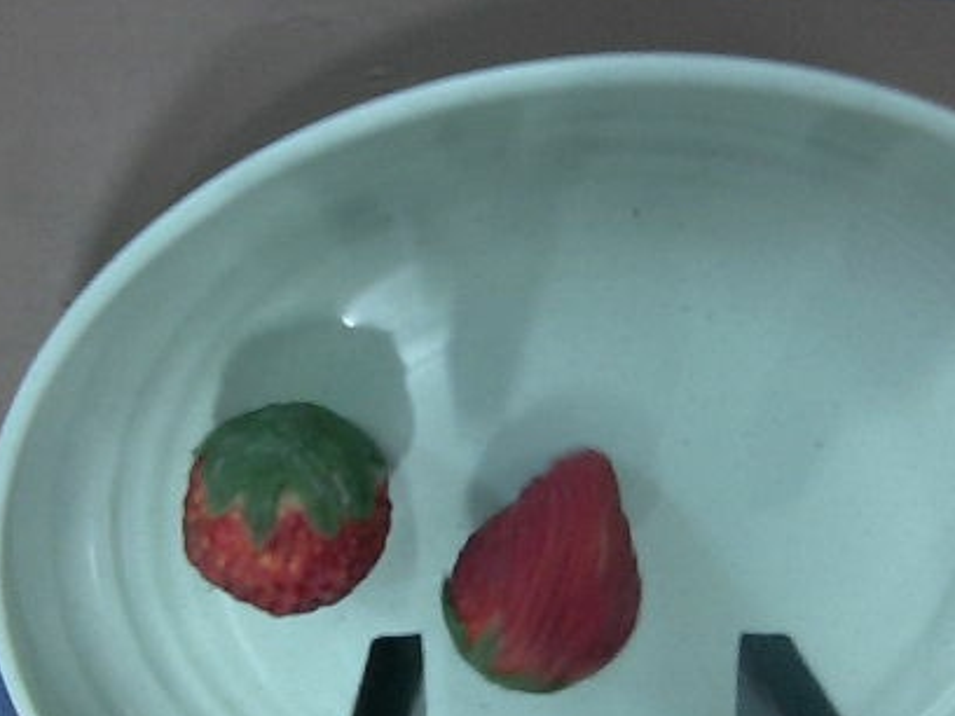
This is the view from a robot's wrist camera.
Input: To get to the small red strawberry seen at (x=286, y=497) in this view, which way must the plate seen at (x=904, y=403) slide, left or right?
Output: Left.
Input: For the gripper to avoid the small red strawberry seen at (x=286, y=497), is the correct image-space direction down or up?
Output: Down.
